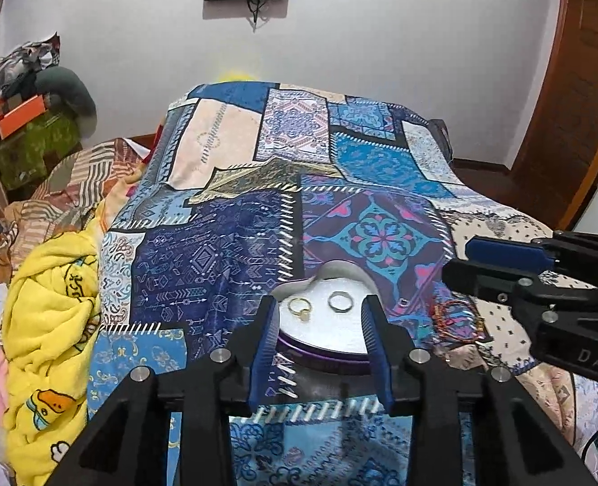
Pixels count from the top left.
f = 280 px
> Could you estimate how far the point at (287, 298) is from the camera, in centimetres?
23.0
> Could you estimate how far the point at (245, 33) is from the camera, in centimetres?
105.6
> Could you estimate how far the point at (226, 406) is from the camera, in centimetres?
6.4
> Could you estimate how far the point at (361, 240) is from the camera, in centimetres?
31.2
> Could you estimate how far the point at (351, 470) is from the camera, in centimetres?
14.3
> Could you estimate how far the point at (434, 326) is from the camera, in centimetres?
24.7
> How far back from the lens is the point at (462, 84), in centimetres?
131.7
> The point at (287, 298) and the point at (361, 240): distance, in centimetres?
12.6
